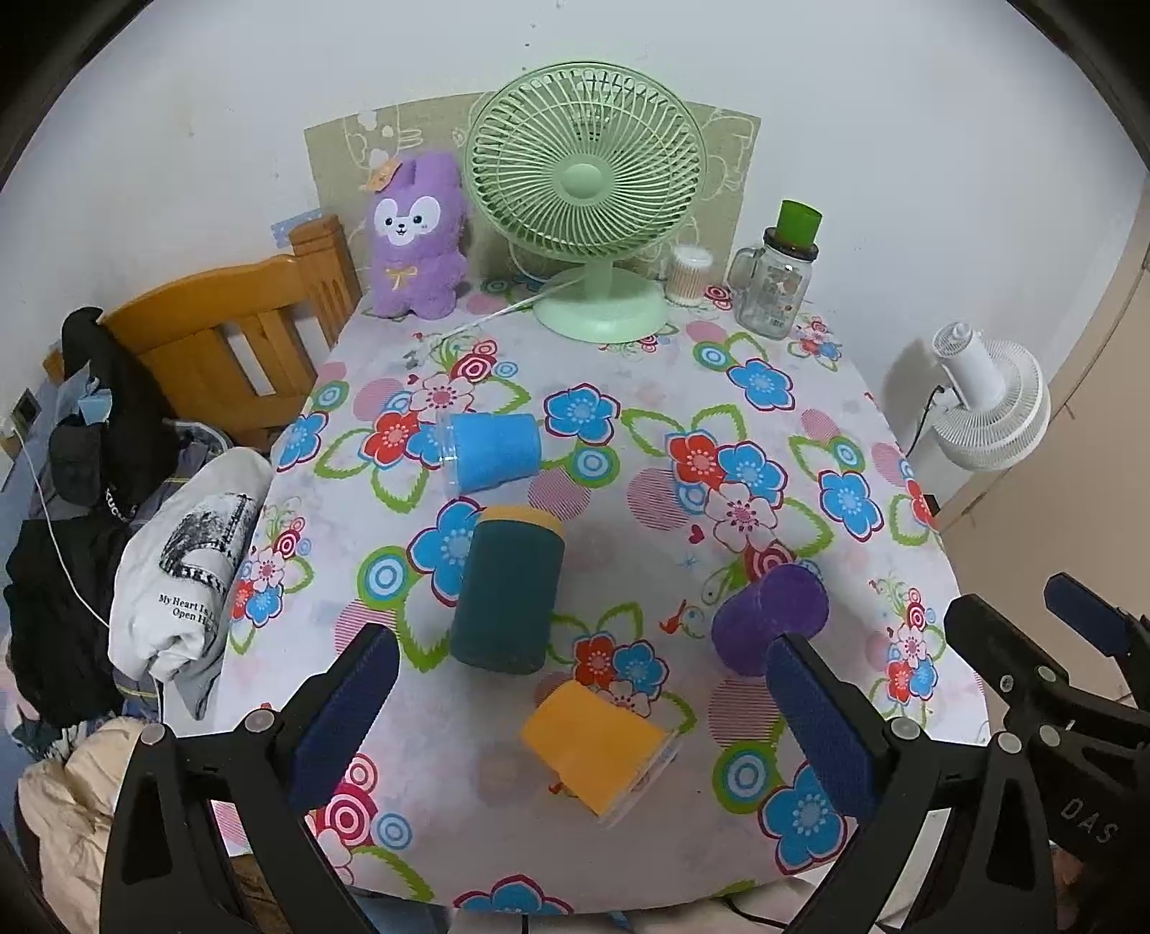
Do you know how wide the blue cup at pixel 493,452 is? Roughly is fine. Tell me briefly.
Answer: roughly 8 cm
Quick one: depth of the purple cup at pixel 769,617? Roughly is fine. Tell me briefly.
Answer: Close to 25 cm.
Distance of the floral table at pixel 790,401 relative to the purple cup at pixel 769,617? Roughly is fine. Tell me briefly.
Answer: It's about 32 cm.
